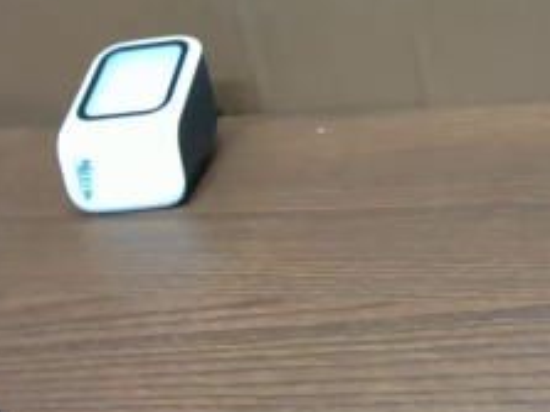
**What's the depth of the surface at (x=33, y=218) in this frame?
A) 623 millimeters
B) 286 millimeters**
A

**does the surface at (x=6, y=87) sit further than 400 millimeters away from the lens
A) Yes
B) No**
A

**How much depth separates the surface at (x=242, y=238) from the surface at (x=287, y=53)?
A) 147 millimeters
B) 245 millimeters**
A

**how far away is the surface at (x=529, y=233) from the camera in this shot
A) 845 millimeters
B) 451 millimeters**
B

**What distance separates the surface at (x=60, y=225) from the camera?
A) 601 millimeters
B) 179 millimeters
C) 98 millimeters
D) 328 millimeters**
A

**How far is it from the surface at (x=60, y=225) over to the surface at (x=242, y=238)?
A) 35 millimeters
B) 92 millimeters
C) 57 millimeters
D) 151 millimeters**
D

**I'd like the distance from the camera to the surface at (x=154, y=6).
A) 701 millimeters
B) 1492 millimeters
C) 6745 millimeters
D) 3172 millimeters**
A

